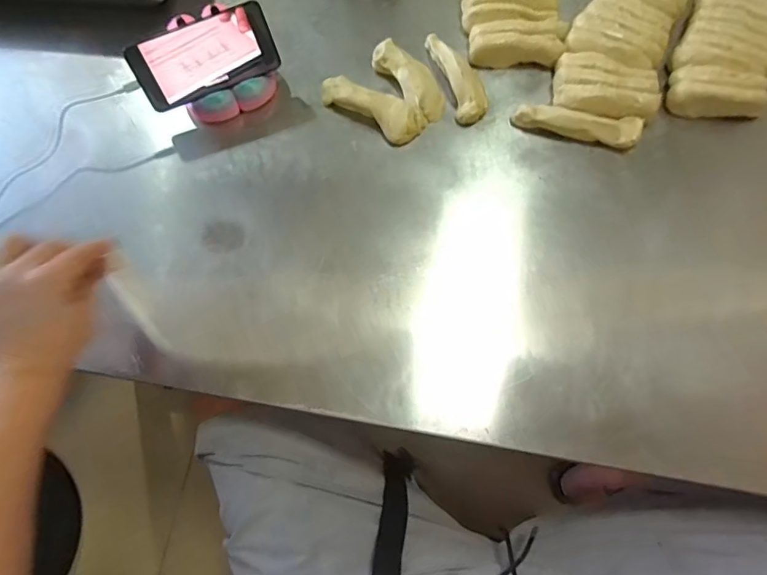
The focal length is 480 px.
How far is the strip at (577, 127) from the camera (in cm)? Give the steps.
Opposite edges: (510, 117), (641, 135)
True size: about 16.2 cm
Size in pixels = sqrt((641 - 510)^2 + (135 - 117)^2) = 132 px
Distance from the camera = focal length * true size / size in pixels = 480 * 16.2 / 132 = 58.9 cm
